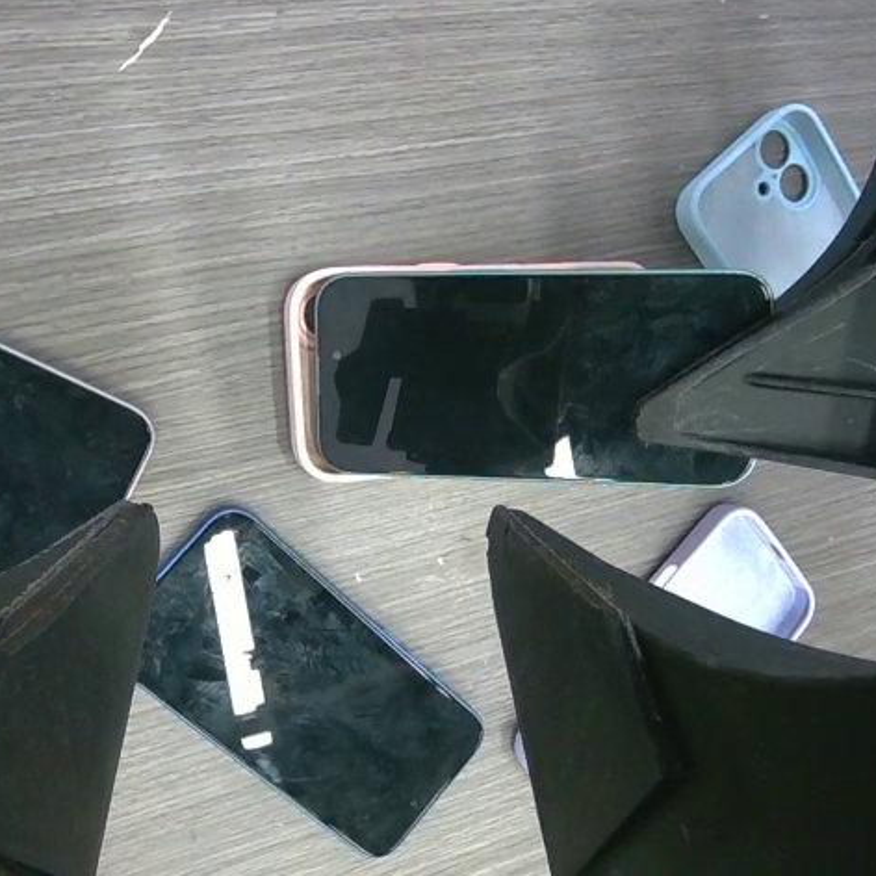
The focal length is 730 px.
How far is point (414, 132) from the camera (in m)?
0.27
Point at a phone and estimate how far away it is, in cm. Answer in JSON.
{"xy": [264, 657], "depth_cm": 26.7}
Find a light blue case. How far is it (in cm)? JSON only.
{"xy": [747, 216], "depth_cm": 30.9}
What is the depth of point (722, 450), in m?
0.23
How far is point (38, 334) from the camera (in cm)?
24.0
